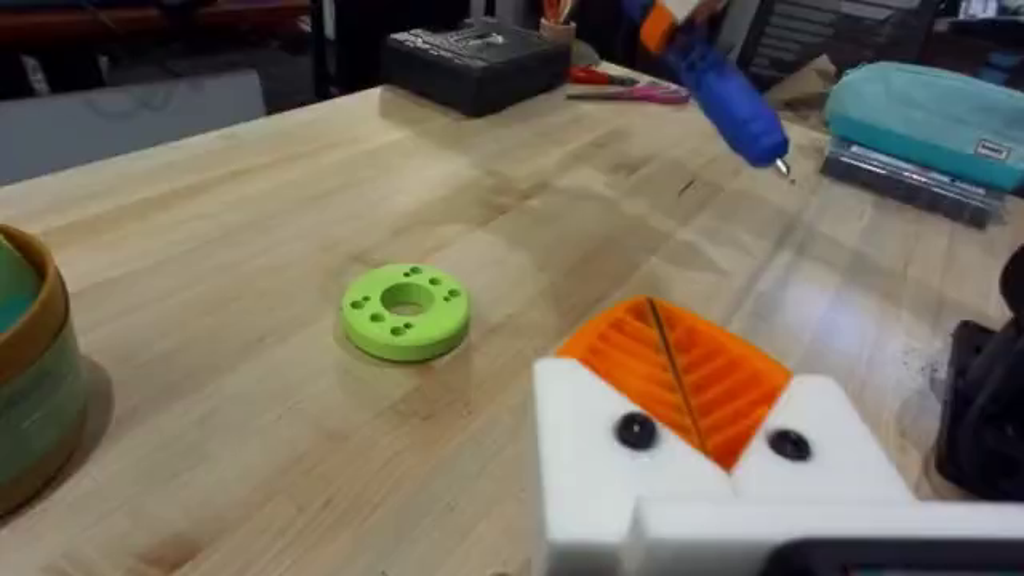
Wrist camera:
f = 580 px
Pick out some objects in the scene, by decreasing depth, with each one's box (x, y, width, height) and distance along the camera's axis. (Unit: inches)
- pen holder: [539, 18, 37, 27]; 36.3 in
- pink scissors: [566, 83, 124, 23]; 34.6 in
- black plastic part: [382, 19, 189, 98]; 27.9 in
- teal pencil case: [826, 62, 198, 130]; 26.4 in
- blue glue gun: [624, 0, 165, 174]; 17.5 in
- green round disc: [341, 264, 128, 98]; 16.7 in
- pen holder: [0, 224, 85, 291]; 10.4 in

